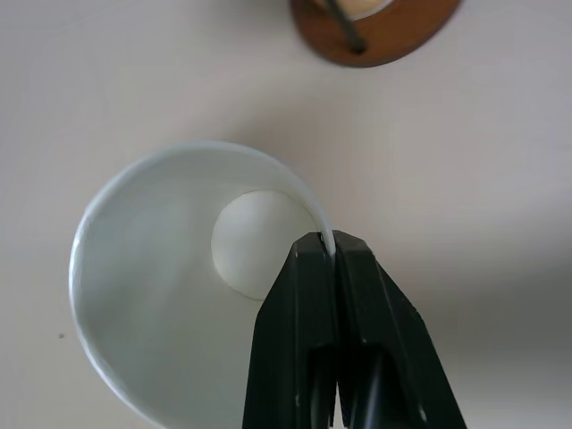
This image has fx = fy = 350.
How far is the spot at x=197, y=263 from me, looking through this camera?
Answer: approximately 14.3 cm
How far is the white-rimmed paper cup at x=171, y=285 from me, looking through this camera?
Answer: approximately 12.7 cm
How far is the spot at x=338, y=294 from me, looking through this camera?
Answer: approximately 7.1 cm
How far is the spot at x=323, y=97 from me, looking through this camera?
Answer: approximately 21.7 cm
